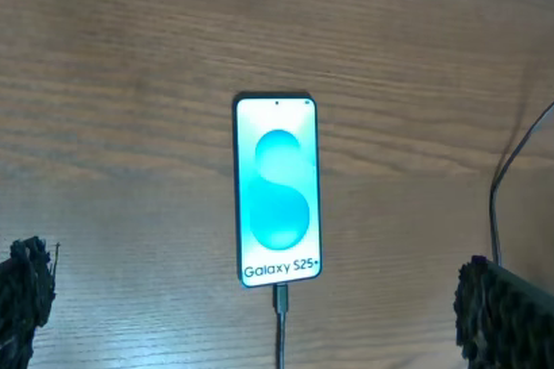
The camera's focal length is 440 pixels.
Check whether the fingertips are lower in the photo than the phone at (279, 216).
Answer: Yes.
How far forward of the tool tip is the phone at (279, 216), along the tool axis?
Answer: The gripper's remaining advance to be level with the phone at (279, 216) is 23.0 cm.
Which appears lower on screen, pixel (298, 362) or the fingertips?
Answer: In the photo, pixel (298, 362) appears lower than the fingertips.
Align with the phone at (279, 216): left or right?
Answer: In this image, the phone at (279, 216) sits on the gripper's right.
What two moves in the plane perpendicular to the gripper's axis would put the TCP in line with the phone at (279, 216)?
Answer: Aligning the claw with the phone at (279, 216) in the gripper frame takes 2.2 cm to the right and 15.8 cm down.
